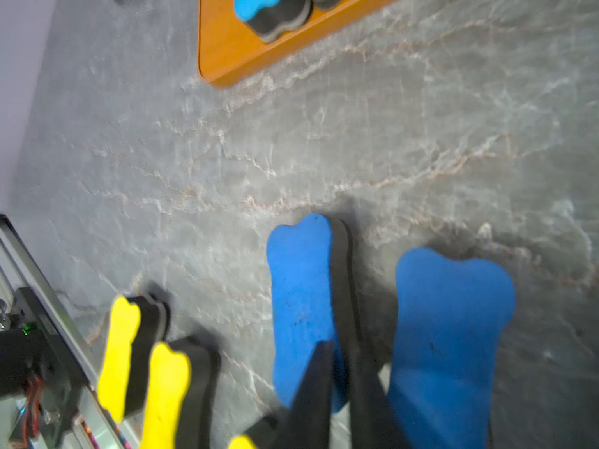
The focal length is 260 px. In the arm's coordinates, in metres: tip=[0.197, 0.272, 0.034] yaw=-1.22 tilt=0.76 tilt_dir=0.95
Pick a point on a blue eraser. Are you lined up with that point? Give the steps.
Blue eraser: at (302, 297)
Spot straight below the gripper: (338, 358)
Error right in the picture ≈ -0.016 m
Error up in the picture ≈ 0.018 m
Picture right, in the arm's axes = (cos(yaw), sin(yaw)) = (cos(-1.22), sin(-1.22)) = (0.344, -0.939)
Picture up, in the arm's axes = (-sin(yaw), cos(yaw)) = (0.939, 0.344)
Move = error right · picture right + error up · picture up = -0.016 · (0.344, -0.939) + 0.018 · (0.939, 0.344) = (0.011, 0.021) m
Target = tip + move = (0.197, 0.272) + (0.011, 0.021) = (0.208, 0.293) m
Distance to move = √(0.011² + 0.021²) = 0.024 m
Lined up (within 0.02 m)? 0.024 ≥ 0.02, so no
